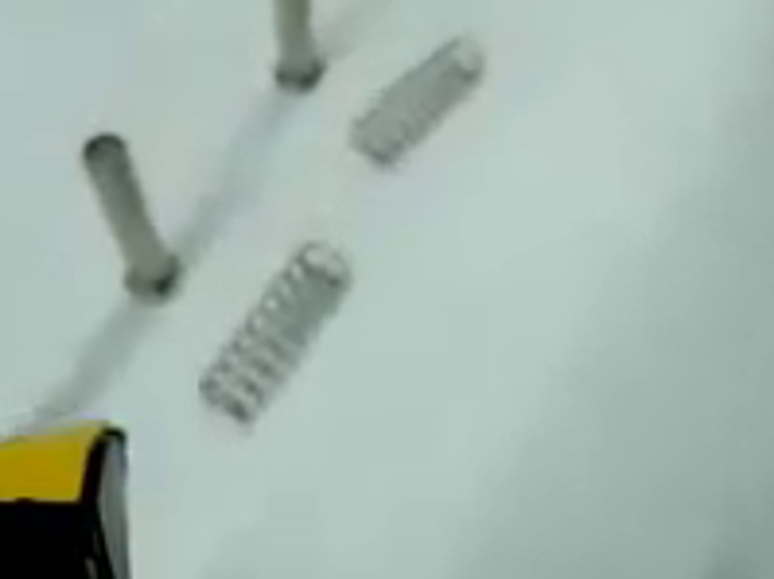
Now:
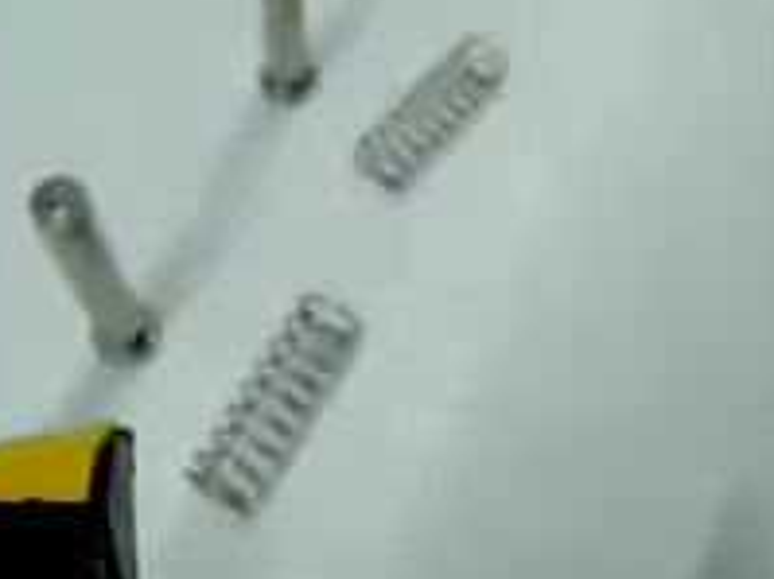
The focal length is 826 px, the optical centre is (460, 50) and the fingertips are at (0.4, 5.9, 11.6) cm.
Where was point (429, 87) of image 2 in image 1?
[418, 78]
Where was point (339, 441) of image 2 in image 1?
[330, 372]
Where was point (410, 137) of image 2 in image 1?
[400, 121]
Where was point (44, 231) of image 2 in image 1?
[92, 177]
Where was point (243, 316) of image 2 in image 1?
[251, 263]
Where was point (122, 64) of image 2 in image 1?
[156, 55]
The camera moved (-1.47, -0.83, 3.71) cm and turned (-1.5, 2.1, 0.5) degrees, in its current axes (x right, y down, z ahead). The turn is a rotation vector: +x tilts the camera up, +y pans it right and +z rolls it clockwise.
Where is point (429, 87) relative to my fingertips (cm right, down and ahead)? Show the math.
Same point in image 1: (418, 78)
Lens distortion: small
Without the rotation = (418, 78) rotated by (1.5, -2.1, -0.5) degrees = (388, 57)
Shift in x = 388 - 429 = -41 px
Pixels from centre = 388 - 460 = -72 px
Depth = (focal length * move right - pixels from centre * move ahead) / shift = (826 * (-1.47) - (-72) * 3.71) / (-41) = (-1214.22 - (-267.12)) / (-41) = -947.1 / (-41) = 23.1 cm
Right of the camera = (x - centre x) * depth / focal length = (429 - 460) * 23.1 / 826 = -0.9 cm
Down from the camera = (y - centre y) * depth / focal length = (87 - 50) * 23.1 / 826 = 1.0 cm
From the fingertips = (right, down, depth) - fingertips = (-0.9, 1.0, 23.1) - (0.4, 5.9, 11.6) = (-1.3, -4.9, 11.5) cm
Would closing now pinch that exact spot? no
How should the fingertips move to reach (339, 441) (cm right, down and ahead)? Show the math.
Same point in image 1: (330, 372)
Lens distortion: too large to triangulate
Estimated depth: about 16.4 cm
Right of the camera: about -2.6 cm
Down from the camera: about 8.5 cm
From the fingertips = (right, down, depth) - fingertips = (-2.6, 8.5, 16.4) - (0.4, 5.9, 11.6) = (-3.0, 2.6, 4.8) cm
Would closing now pinch that exact spot? no
